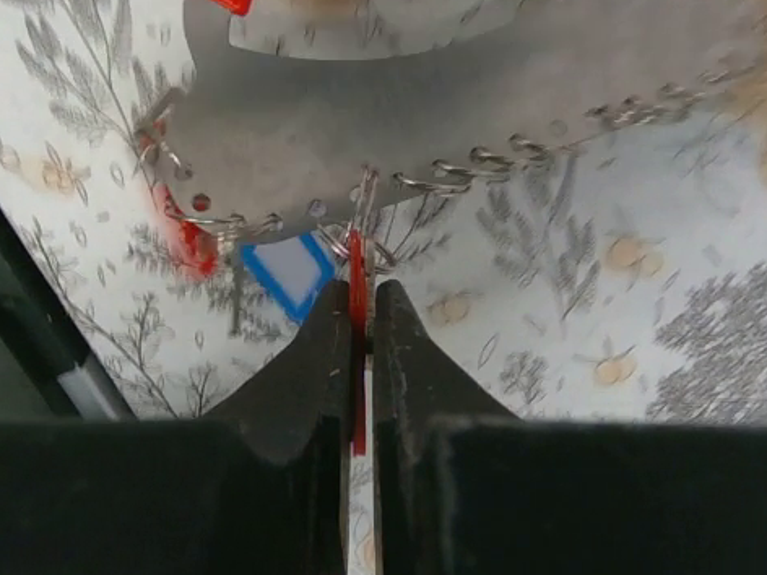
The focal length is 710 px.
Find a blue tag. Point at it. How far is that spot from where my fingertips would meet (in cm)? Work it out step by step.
Where the fingertips would meet: at (363, 291), depth ≈ 14.9 cm
Blue tag: at (291, 265), depth ≈ 22.1 cm
Ahead = object depth - fingertip depth = 22.1 - 14.9 = 7.2 cm
Right of the fingertips ≈ -2.3 cm
Down from the fingertips ≈ 0.1 cm
Total distance = sqrt(ahead^2 + right^2 + down^2) = sqrt(7.2^2 + (-2.3)^2 + 0.1^2) = 7.6 cm
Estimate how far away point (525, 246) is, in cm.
23.3
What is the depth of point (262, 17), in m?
0.20
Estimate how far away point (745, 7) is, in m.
0.21
